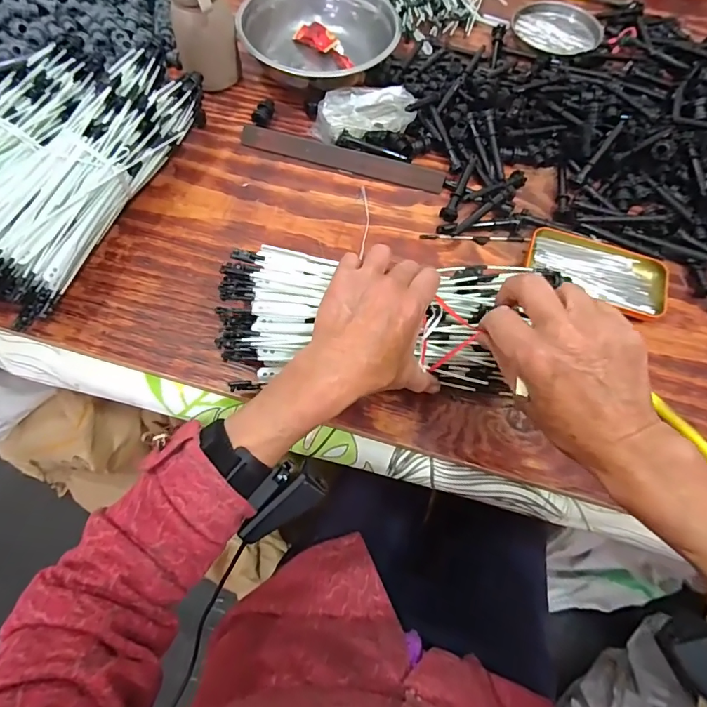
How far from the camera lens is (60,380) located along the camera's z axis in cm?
47.2

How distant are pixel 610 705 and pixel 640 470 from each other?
2.849ft

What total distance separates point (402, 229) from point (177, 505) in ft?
1.264

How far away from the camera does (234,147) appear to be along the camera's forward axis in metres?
0.582

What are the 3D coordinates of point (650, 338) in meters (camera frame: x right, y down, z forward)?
(0.309, -0.021, 0.502)

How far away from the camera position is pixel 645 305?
0.511 m

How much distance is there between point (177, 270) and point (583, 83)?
62.1 cm

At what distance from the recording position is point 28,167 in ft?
1.376

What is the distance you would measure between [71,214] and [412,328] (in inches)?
13.81

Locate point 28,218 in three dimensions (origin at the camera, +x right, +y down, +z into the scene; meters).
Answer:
(-0.313, -0.131, 0.407)

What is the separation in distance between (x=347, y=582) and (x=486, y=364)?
0.317 meters

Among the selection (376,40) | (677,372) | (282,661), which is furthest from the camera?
(376,40)

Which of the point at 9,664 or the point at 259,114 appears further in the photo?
the point at 259,114

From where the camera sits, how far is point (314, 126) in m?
0.598

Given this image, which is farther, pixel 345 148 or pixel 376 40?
pixel 376 40

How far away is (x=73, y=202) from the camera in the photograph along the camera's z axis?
424 millimetres

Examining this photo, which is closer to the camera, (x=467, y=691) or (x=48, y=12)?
(x=467, y=691)

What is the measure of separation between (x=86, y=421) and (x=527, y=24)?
93.9cm

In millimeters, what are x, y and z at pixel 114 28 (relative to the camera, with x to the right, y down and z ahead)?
(-355, -482, 608)

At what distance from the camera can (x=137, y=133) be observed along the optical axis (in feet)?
1.514

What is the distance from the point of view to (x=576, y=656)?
108.8 centimetres

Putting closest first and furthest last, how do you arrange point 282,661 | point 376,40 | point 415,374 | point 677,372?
point 415,374, point 282,661, point 677,372, point 376,40

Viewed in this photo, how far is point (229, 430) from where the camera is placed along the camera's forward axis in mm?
329
